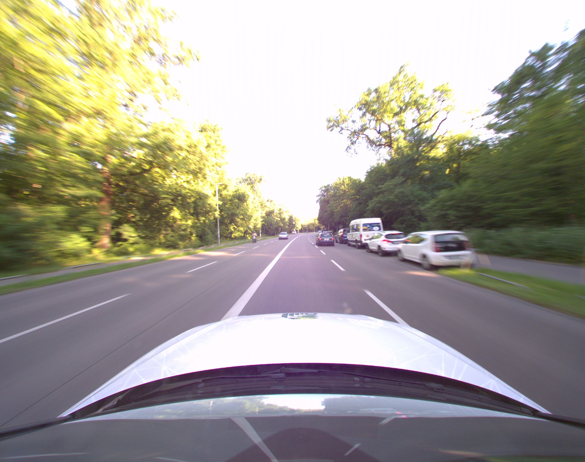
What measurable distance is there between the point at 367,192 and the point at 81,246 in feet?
76.9

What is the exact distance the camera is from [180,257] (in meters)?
13.4

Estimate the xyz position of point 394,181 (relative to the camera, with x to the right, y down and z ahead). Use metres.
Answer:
(8.58, -4.15, 19.13)

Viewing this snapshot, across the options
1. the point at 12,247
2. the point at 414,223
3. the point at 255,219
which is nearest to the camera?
the point at 12,247

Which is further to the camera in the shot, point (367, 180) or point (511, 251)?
point (367, 180)

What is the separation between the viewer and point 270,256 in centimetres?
1320

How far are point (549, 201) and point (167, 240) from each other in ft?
87.6

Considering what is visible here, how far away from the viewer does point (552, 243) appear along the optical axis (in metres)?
8.15

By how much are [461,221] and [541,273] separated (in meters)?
7.30

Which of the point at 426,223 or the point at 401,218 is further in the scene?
the point at 401,218

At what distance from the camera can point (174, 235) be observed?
2132 cm

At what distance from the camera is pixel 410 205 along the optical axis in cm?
1914

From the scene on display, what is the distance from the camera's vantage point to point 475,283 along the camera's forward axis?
239 inches

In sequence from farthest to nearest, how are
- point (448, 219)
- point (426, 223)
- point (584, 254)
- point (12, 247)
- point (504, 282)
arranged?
1. point (426, 223)
2. point (448, 219)
3. point (12, 247)
4. point (584, 254)
5. point (504, 282)

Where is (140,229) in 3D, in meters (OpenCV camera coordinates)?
(-14.63, -0.03, 20.50)

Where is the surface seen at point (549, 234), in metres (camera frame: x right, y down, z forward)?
(9.92, 0.20, 8.59)

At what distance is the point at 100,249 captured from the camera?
51.3 feet

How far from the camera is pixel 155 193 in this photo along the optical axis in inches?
744

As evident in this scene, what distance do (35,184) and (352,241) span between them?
72.4ft

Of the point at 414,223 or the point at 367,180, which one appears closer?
the point at 414,223

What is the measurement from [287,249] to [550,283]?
15.3m

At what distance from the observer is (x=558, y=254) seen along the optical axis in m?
8.15

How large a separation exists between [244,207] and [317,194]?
107ft
